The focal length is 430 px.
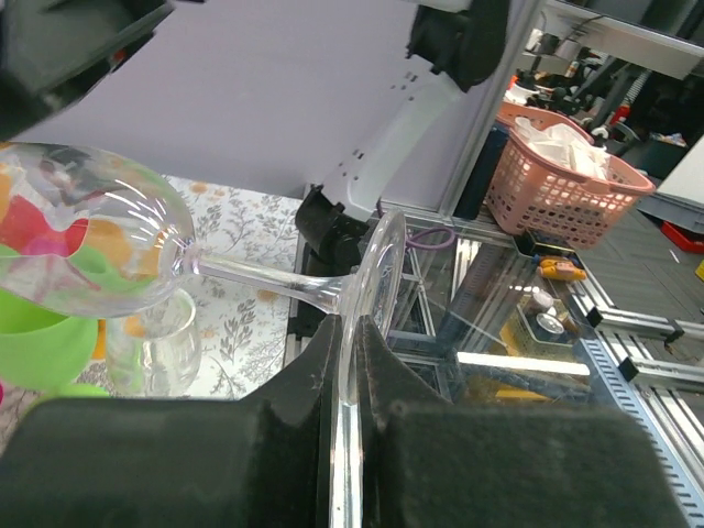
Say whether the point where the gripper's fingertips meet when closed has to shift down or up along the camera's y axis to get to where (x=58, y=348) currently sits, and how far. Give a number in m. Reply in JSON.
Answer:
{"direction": "down", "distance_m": 0.038}

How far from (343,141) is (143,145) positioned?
0.380 meters

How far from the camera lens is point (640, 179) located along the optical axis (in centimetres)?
87.4

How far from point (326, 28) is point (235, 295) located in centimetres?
46.2

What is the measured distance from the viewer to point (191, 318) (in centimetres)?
31.0

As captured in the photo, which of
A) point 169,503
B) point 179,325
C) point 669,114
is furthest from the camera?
point 669,114

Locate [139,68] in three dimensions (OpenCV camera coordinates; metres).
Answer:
(-0.369, -0.344, 0.724)

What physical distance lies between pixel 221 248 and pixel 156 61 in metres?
0.352

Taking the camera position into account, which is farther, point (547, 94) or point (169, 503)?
point (547, 94)

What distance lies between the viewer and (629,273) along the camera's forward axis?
2.778 meters

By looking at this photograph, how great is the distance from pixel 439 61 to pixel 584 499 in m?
0.497

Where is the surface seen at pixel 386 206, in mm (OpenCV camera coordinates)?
(66, -131, 882)

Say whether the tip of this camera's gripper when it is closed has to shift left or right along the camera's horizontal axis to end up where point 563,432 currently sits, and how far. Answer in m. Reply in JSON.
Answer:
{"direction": "right", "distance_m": 0.020}

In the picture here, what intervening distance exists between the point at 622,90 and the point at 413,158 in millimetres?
815

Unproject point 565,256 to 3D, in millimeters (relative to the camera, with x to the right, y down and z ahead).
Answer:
(430, -27, 866)

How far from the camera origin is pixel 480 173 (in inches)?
33.92

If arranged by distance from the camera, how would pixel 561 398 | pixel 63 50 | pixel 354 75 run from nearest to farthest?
1. pixel 63 50
2. pixel 561 398
3. pixel 354 75

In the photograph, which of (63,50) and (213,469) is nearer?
(213,469)

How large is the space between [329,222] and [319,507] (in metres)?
0.458

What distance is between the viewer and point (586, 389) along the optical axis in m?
0.605

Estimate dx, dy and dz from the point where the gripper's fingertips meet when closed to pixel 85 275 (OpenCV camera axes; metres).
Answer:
(-0.092, -0.017, 0.001)

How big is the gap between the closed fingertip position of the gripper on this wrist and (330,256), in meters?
0.391

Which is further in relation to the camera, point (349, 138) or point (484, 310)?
point (349, 138)

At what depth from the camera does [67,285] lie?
151mm

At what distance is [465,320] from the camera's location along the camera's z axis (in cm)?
66.2

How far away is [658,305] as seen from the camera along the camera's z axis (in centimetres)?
254.4

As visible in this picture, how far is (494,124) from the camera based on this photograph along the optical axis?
837 millimetres
